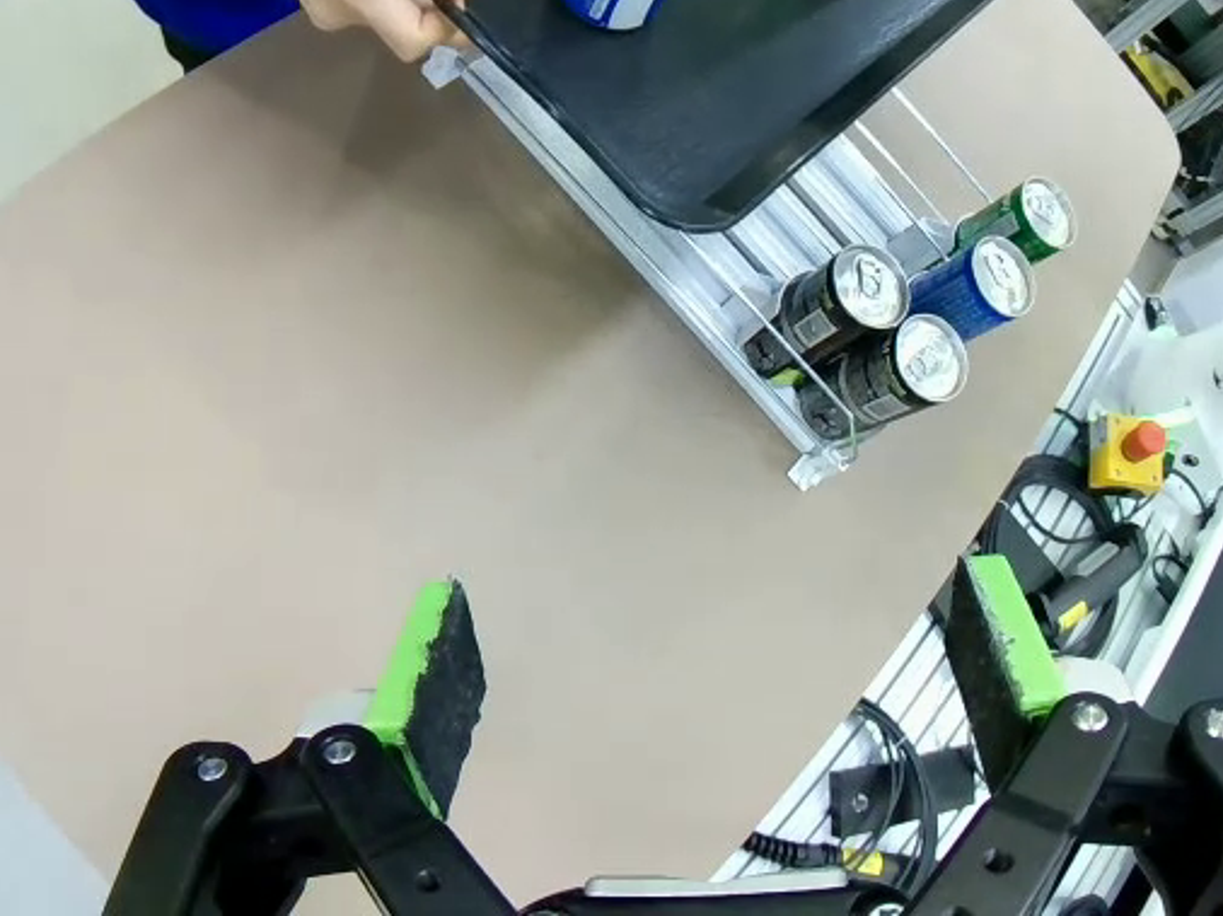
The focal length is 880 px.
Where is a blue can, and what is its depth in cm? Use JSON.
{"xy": [982, 288], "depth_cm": 48.6}
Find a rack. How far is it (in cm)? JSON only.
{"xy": [721, 281], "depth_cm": 58.3}
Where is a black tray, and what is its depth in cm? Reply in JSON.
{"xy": [699, 107], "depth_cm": 44.2}
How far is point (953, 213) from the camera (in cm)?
69.8
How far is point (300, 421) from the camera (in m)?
0.467
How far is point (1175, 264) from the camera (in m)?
2.289
